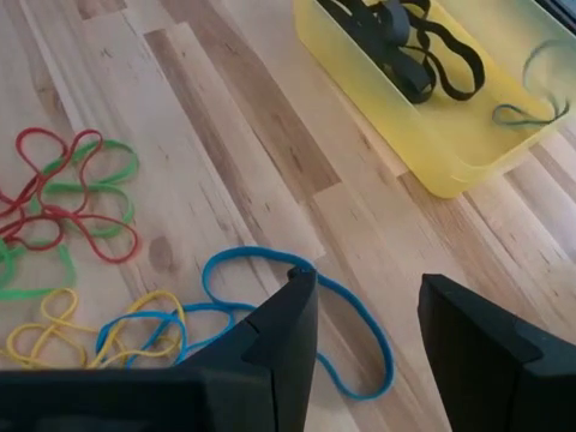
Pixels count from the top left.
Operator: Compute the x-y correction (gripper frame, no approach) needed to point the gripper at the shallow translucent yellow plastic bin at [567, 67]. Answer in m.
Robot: The alignment correction needed for the shallow translucent yellow plastic bin at [567, 67] in the end effector's frame is 0.208 metres right and 0.061 metres up.
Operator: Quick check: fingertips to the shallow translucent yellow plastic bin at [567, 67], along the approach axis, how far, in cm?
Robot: To be level with the shallow translucent yellow plastic bin at [567, 67], the gripper must still advance 30.0 centimetres.
